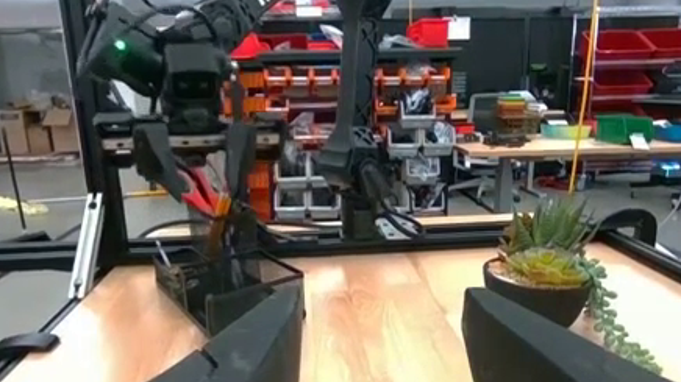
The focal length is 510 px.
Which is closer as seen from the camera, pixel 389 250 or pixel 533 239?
pixel 533 239

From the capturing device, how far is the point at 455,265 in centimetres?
68.4

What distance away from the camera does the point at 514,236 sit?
524 mm

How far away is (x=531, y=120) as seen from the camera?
2.820 m

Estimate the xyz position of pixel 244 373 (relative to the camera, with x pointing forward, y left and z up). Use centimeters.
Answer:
(6.7, 1.3, -2.5)

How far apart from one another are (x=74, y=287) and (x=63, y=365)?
7.08 inches

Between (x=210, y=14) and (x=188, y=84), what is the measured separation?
0.395ft

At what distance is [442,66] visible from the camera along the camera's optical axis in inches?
92.49

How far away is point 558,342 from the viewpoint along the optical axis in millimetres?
75

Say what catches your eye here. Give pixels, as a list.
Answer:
- organizer (214, 284)

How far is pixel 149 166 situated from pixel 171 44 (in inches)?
5.10

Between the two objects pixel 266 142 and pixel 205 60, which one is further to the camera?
pixel 266 142

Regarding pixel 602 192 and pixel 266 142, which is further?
pixel 602 192

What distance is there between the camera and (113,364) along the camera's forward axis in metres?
0.453

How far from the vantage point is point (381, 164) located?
29.30 inches

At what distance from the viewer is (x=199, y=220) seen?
2.064 ft

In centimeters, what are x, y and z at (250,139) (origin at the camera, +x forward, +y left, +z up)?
(49.9, 8.9, 5.0)

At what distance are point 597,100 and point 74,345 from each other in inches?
199.57
